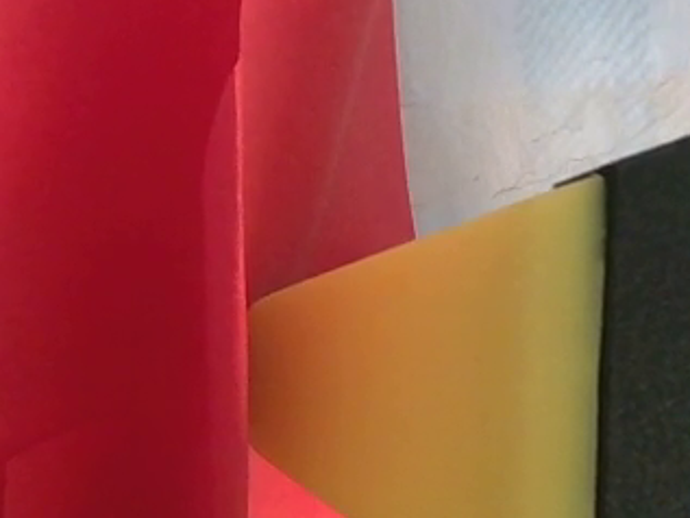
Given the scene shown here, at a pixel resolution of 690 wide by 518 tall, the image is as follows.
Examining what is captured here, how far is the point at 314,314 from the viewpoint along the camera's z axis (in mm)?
81

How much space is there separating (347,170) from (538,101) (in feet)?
0.304

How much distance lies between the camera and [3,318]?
0.081 m

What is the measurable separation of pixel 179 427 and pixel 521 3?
0.477 feet

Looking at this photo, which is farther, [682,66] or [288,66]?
[682,66]

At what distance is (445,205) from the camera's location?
168 mm

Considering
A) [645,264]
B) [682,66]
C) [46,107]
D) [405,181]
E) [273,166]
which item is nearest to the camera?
[645,264]

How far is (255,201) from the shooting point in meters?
0.111

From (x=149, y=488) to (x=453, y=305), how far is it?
0.047m

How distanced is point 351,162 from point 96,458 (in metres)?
0.066

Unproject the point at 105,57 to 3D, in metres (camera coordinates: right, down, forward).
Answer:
(-0.026, -0.022, 0.092)

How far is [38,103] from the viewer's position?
8.5 cm

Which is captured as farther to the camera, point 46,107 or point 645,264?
point 46,107

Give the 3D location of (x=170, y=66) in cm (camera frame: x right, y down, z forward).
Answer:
(-2.1, -2.3, 10.0)

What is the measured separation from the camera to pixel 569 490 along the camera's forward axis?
6.3 cm

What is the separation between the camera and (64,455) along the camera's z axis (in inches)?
3.41

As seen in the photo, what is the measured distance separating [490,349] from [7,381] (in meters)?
0.047

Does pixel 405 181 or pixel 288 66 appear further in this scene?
pixel 405 181

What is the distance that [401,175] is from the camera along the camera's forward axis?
152 millimetres

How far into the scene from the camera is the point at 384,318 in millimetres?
74

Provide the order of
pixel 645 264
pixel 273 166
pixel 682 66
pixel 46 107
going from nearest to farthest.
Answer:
pixel 645 264, pixel 46 107, pixel 273 166, pixel 682 66

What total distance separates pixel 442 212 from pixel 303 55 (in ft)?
0.184

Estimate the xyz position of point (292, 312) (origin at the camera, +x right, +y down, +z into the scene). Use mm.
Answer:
(-5, 5, 83)
